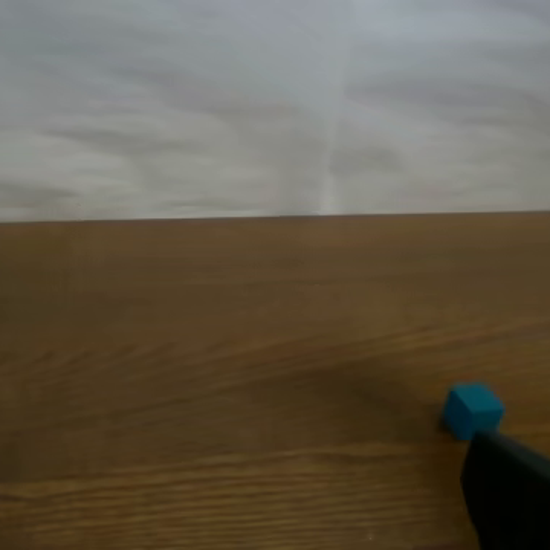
**Give me the fingertip distance to the blue cube @ (472, 407). I need it in cm. Just the number.**
29.6

